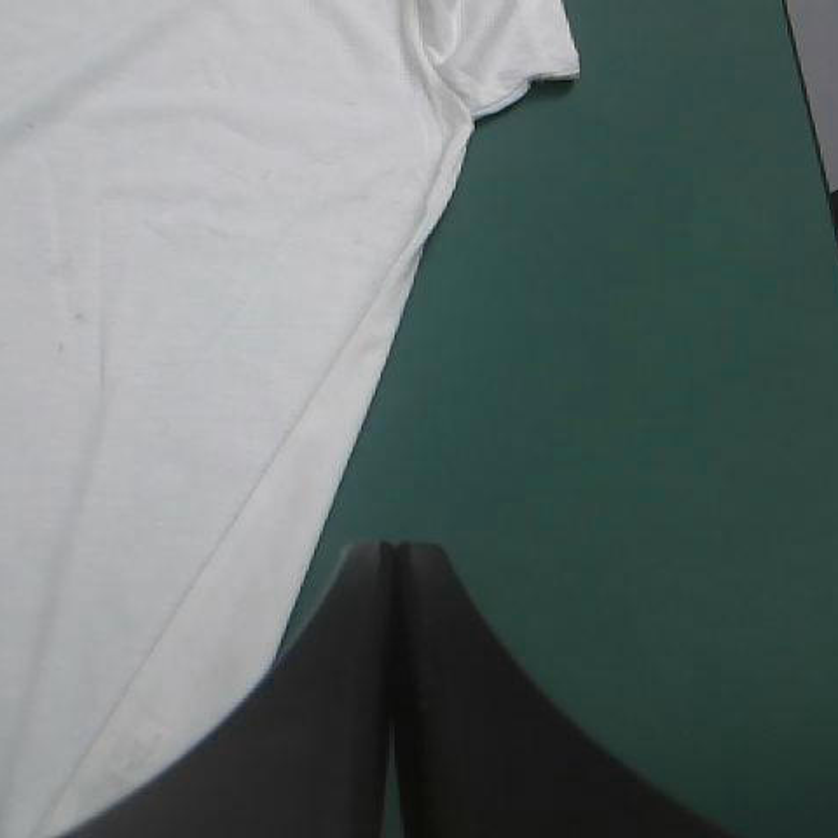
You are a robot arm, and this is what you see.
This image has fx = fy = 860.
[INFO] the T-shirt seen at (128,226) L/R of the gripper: left
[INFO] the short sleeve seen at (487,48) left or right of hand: right
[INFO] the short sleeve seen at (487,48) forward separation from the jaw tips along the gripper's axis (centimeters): 35.9
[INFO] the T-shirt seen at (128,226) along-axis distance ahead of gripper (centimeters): 27.6
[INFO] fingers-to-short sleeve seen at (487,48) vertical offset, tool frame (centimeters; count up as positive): +7.5
